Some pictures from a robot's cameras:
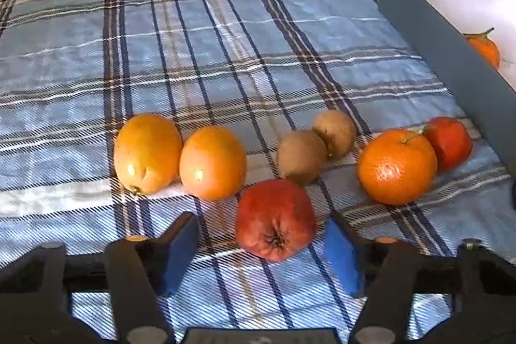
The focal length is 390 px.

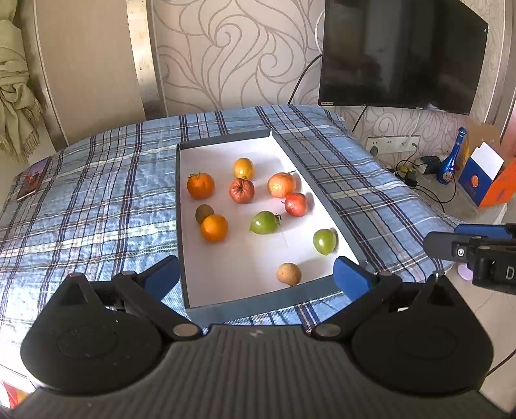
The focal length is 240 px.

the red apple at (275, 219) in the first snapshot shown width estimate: 3 cm.
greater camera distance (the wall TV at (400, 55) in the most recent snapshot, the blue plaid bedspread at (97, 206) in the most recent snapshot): The wall TV.
